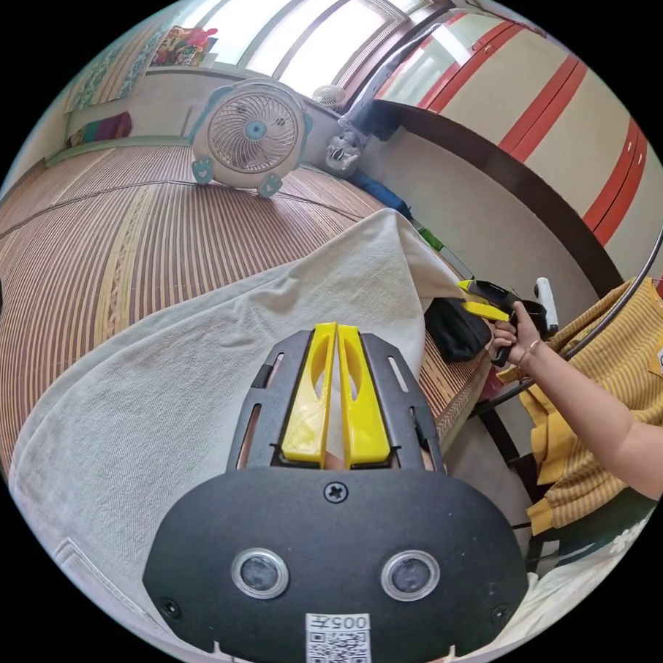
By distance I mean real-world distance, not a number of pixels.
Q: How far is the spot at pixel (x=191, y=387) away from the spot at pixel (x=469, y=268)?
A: 1.679 meters
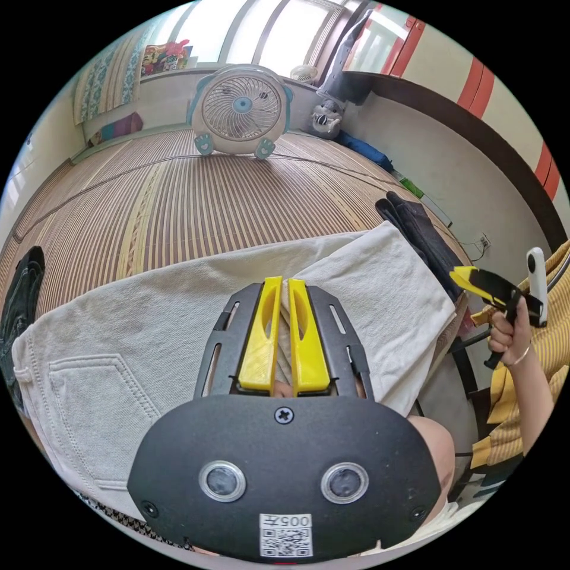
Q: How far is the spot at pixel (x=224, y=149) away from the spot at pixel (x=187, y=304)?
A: 0.519 meters
